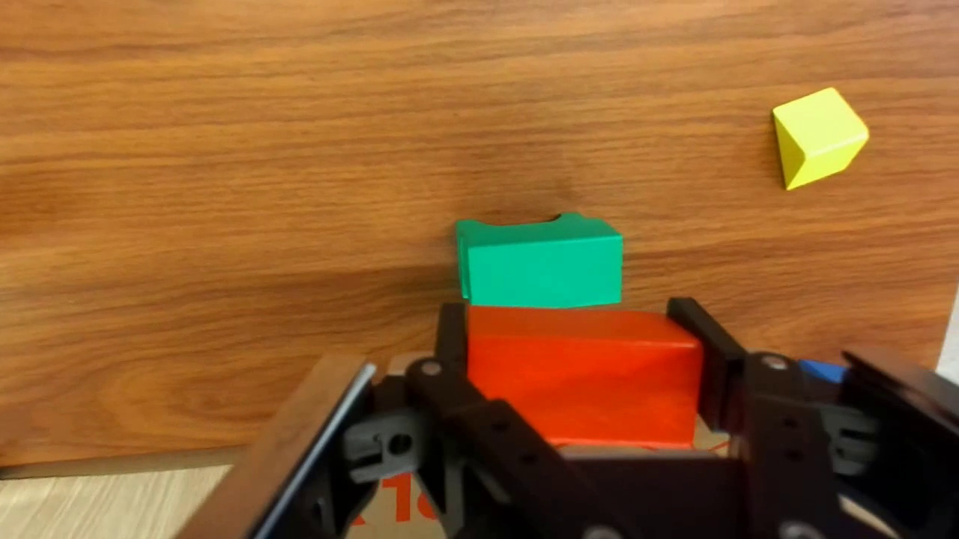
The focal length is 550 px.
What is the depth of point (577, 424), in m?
0.144
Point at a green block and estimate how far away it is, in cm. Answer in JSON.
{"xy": [541, 264], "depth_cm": 19.8}
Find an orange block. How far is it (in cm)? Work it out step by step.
Pixel: (594, 371)
Opposite edges: (581, 443), (585, 309)
Span in the image = √((585 − 581)² + (443 − 309)²) = 134 px
Physical span ≈ 3.8 cm
Distance = focal length × physical span / span in the image = 550 × 3.8 / 134 = 15.6 cm
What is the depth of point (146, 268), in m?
0.259
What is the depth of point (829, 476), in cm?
8.2
